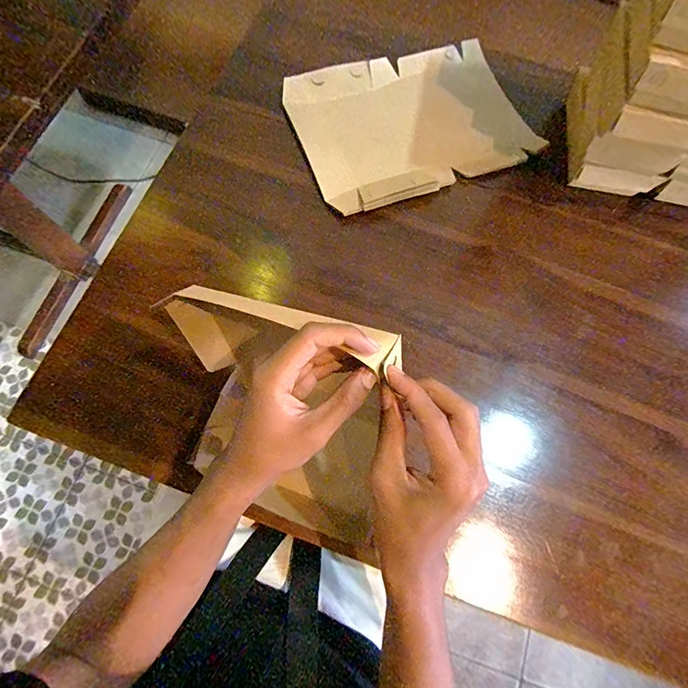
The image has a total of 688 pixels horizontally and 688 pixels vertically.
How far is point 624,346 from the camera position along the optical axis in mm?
513

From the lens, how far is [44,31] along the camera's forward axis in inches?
22.18

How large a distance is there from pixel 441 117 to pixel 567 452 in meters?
0.497

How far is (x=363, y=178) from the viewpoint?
55.6 cm

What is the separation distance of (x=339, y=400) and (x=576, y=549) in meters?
0.374

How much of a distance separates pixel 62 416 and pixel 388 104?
1.967 feet

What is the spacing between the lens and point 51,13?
0.557 metres

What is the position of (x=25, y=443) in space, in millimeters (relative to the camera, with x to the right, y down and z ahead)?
(-901, 280, 1156)

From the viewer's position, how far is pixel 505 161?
1.886ft

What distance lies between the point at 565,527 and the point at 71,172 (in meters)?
1.838

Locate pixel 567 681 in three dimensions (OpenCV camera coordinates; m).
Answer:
(0.570, 0.858, 1.039)

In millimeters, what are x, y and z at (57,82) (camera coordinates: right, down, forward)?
(-435, -397, 620)

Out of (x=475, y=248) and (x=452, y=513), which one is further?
(x=475, y=248)

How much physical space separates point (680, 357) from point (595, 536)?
243mm

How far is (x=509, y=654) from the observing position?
40.80 inches

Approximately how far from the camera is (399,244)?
54.7cm

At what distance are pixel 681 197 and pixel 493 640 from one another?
3.556 feet

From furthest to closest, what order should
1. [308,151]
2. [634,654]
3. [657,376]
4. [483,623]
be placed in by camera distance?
[483,623]
[308,151]
[657,376]
[634,654]

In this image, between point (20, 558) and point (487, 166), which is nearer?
point (487, 166)

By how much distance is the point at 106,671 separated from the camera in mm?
300

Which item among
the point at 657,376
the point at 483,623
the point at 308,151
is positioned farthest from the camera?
the point at 483,623

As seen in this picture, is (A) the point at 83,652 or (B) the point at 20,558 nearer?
(A) the point at 83,652

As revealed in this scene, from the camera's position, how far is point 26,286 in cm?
129.4
